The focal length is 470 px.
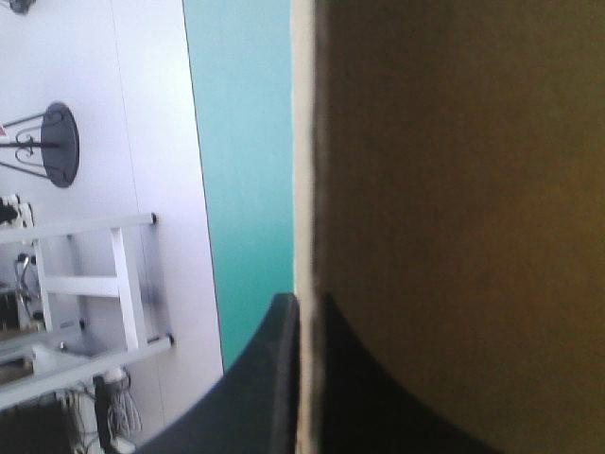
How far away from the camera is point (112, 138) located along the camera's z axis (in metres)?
2.559

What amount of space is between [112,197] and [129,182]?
0.739ft

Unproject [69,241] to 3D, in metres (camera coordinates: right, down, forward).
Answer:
(-1.474, 0.244, 3.030)

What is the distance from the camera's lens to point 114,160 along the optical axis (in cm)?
257.7

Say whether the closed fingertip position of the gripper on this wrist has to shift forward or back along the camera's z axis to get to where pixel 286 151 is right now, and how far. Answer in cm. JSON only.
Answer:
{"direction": "forward", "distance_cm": 28.4}

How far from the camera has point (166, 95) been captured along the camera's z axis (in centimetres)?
218.5

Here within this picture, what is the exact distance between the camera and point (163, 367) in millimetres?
2466

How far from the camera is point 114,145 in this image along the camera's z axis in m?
2.559

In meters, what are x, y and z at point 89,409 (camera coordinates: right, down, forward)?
(-1.249, 1.226, 2.817)

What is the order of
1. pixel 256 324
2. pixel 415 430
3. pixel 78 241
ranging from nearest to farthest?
pixel 415 430
pixel 256 324
pixel 78 241

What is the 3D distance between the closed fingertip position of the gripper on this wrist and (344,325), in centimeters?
2.5

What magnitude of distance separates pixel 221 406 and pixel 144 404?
2918mm

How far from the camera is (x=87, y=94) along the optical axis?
2.696m

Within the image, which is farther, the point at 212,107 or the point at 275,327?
the point at 212,107

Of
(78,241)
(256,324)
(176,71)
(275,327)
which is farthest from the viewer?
(78,241)

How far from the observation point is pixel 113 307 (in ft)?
8.931

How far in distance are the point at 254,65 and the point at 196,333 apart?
200.8 centimetres

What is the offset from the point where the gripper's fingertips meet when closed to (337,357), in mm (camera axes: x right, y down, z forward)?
(5, -4, -35)

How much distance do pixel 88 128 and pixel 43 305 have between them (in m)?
1.331

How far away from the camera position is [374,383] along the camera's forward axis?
3.00 inches

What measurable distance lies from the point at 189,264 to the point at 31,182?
189.2 centimetres

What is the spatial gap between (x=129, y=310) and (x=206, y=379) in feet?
1.789

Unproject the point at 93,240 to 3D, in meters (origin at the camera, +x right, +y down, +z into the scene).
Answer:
(-1.226, 0.220, 2.805)

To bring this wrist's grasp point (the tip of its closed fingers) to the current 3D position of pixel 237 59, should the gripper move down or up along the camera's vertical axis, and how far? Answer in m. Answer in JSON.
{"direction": "up", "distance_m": 0.166}

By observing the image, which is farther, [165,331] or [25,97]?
[25,97]

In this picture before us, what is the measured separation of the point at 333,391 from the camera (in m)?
0.075

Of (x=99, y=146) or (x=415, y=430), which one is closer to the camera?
(x=415, y=430)
